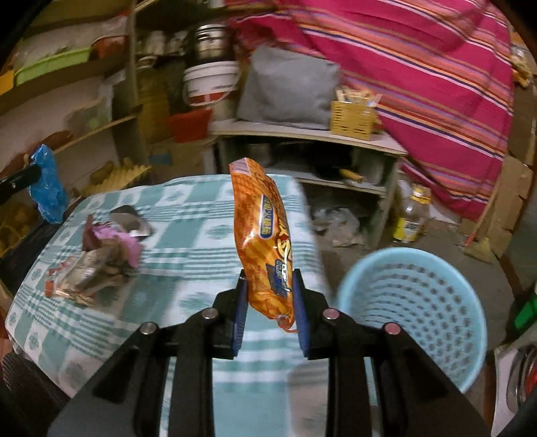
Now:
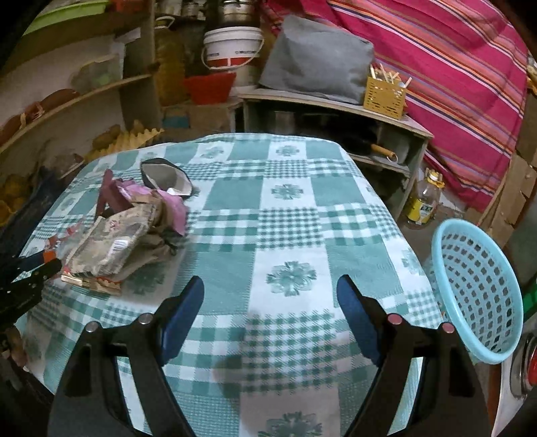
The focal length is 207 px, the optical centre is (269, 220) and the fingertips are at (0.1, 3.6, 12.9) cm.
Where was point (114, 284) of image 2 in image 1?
[89, 299]
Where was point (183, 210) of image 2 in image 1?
[138, 248]
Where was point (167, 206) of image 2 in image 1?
[124, 247]
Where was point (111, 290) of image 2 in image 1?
[87, 303]
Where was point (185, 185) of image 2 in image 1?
[144, 227]
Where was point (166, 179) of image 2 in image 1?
[129, 223]
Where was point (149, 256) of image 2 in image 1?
[108, 281]
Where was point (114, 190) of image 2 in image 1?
[90, 233]
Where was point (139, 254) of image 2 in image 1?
[103, 279]
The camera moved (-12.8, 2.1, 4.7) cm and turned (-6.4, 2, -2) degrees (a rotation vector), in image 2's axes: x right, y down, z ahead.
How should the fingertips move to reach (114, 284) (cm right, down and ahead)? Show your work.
Match in image 1: (89, 299)
Lens distortion: too large to triangulate
Depth by eye ≈ 17.4 cm
Right of the camera ≈ -17.2 cm
Down from the camera ≈ 7.1 cm
Offset = (right, down, depth) - fingertips = (-17.2, 7.1, 17.4) - (0.1, 3.6, 12.9) = (-17.3, 3.5, 4.5) cm
Between the fingers? no
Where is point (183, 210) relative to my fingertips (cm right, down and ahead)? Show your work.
Match in image 1: (138, 248)
Lens distortion: too large to triangulate
Depth by eye ≈ 25.7 cm
Right of the camera ≈ -11.4 cm
Down from the camera ≈ -1.4 cm
Offset = (right, down, depth) - fingertips = (-11.4, -1.4, 25.7) - (0.1, 3.6, 12.9) = (-11.5, -5.0, 12.8) cm
Between the fingers? no
